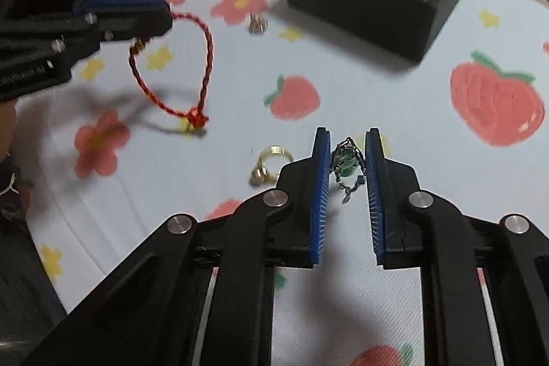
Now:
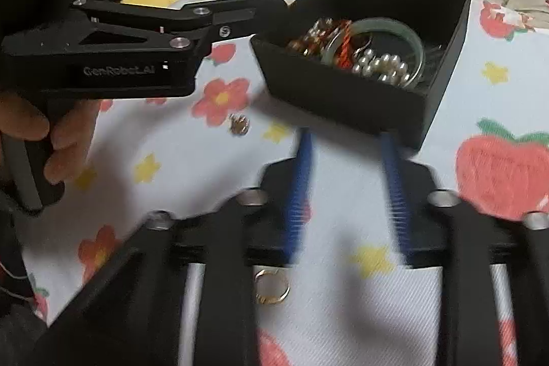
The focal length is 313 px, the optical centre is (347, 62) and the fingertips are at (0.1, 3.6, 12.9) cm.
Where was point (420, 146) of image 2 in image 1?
[422, 59]
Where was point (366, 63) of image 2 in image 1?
out of view
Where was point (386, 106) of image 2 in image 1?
[398, 15]
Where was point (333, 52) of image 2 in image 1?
out of view
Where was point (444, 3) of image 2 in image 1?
out of view
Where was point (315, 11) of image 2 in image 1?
out of view
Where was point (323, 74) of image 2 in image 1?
out of view
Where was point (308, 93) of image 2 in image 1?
[328, 1]
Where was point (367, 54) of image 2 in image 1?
out of view
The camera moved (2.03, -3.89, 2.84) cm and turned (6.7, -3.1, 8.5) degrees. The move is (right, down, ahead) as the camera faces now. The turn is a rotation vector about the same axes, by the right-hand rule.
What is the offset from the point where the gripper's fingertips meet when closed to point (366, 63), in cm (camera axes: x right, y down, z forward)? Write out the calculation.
In image 1: out of view, so can't triangulate
Depth by eye ≈ 23.3 cm
Right of the camera = (x − centre x) × depth ÷ focal length = (366 − 347) × 23.3 ÷ 313 = 1.4 cm
Down from the camera = (y − centre y) × depth ÷ focal length = (63 − 62) × 23.3 ÷ 313 = 0.1 cm
Offset = (right, down, depth) − fingertips = (1.4, 0.1, 23.3) − (0.1, 3.6, 12.9) = (1.3, -3.5, 10.4) cm
Between the fingers? no
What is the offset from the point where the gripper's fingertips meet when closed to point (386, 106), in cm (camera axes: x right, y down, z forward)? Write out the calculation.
In image 1: (398, 15)
Lens distortion: small
Without the rotation = (398, 15) rotated by (-6.7, 3.1, -8.5) degrees = (410, 43)
Shift in y = 43 − 106 = -63 px
Pixels from centre = 43 − 62 = -19 px
Depth = (focal length × move down − pixels from centre × move ahead) ÷ shift = (313 × (-3.89) − (-19) × 2.84) ÷ (-63) = (-1217.57 − (-53.96)) ÷ (-63) = -1163.61 ÷ (-63) = 18.5 cm
Right of the camera = (x − centre x) × depth ÷ focal length = (386 − 347) × 18.5 ÷ 313 = 2.3 cm
Down from the camera = (y − centre y) × depth ÷ focal length = (106 − 62) × 18.5 ÷ 313 = 2.6 cm
Offset = (right, down, depth) − fingertips = (2.3, 2.6, 18.5) − (0.1, 3.6, 12.9) = (2.2, -1.0, 5.6) cm
Between the fingers? no
